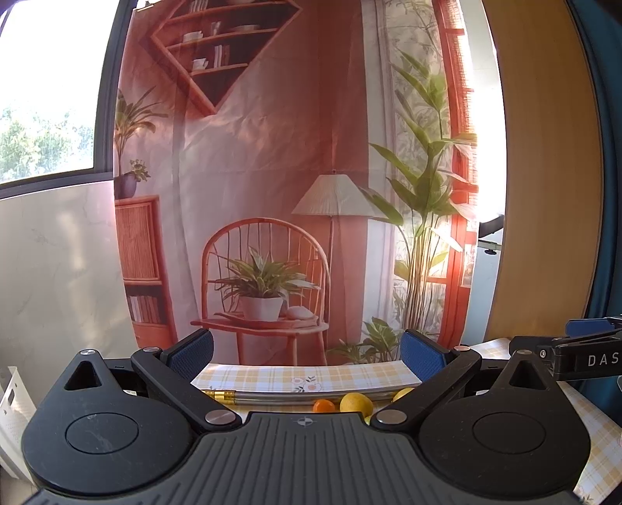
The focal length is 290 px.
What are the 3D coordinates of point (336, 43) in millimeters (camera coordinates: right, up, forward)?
(94, 669, 700)

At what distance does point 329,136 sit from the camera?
780 millimetres

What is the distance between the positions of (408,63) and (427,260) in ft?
2.078

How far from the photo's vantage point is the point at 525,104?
0.543 m

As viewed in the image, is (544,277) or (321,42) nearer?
(544,277)

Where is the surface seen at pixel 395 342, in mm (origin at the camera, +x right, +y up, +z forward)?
(307, -274, 938)

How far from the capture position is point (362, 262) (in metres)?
0.877

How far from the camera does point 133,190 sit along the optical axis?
0.824 m

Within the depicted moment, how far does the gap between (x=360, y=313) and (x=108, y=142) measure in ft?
4.192

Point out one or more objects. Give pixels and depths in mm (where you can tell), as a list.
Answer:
- yellow lemon (356, 402): 457 mm
- small orange fruit (324, 406)
- white slatted basket (12, 404)
- worktop (272, 379): 600 mm

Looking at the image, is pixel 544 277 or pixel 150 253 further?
pixel 150 253

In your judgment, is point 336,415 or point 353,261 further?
point 353,261

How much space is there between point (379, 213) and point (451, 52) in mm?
631

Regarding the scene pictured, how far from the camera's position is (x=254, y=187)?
2.696 feet

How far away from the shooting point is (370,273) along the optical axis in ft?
2.903

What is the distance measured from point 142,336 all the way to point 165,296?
21.9 cm

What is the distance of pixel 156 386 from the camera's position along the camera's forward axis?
0.071 m

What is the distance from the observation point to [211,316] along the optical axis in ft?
3.059
